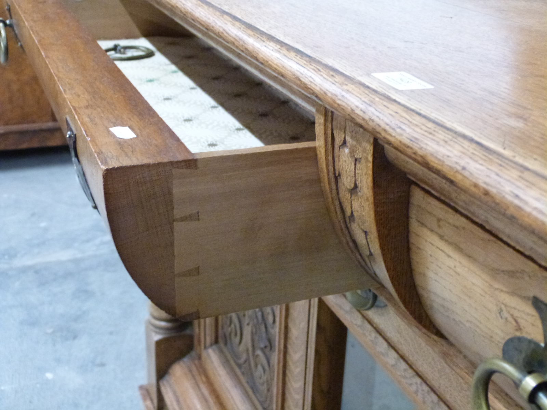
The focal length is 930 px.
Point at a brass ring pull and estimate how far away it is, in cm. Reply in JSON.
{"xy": [128, 56], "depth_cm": 119.5}
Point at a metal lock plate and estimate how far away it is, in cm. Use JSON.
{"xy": [78, 164], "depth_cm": 79.4}
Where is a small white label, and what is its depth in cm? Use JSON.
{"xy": [402, 80], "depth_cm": 61.7}
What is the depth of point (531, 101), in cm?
59.4
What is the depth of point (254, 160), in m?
0.688
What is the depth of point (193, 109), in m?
1.010
